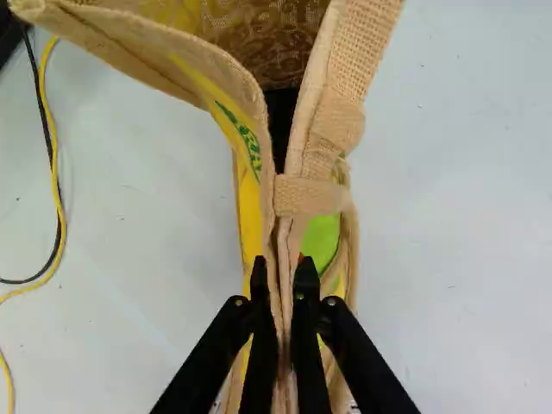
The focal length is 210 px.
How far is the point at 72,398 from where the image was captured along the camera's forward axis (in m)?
0.685

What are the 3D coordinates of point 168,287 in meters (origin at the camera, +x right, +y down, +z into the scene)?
(-0.338, 0.214, 0.602)

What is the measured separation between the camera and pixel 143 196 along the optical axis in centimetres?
56.1

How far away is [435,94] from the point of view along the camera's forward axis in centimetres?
49.5

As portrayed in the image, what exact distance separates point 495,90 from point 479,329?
65.4cm

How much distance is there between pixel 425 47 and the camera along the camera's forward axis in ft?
1.572

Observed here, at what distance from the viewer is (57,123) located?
53.9cm

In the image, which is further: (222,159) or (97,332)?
(97,332)

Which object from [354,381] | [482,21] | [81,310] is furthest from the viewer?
[81,310]

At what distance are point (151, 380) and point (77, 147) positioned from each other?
2.456 ft

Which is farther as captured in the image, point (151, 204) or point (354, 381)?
point (151, 204)

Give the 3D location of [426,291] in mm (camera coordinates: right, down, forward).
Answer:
(402, 215, 576)

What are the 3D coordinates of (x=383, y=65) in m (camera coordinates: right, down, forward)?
(0.236, -0.353, 0.483)

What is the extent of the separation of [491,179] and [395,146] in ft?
0.879

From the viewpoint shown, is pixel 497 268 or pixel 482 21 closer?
pixel 482 21

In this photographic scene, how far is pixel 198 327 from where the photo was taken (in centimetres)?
61.9

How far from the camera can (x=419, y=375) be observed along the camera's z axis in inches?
24.33

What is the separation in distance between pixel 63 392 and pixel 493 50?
1.674m

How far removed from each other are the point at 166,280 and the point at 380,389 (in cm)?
65.4

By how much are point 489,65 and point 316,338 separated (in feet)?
2.446

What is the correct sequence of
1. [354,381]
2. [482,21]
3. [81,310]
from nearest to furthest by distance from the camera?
[354,381]
[482,21]
[81,310]

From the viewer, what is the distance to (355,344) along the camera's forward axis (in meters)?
0.099

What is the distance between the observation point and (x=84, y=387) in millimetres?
675
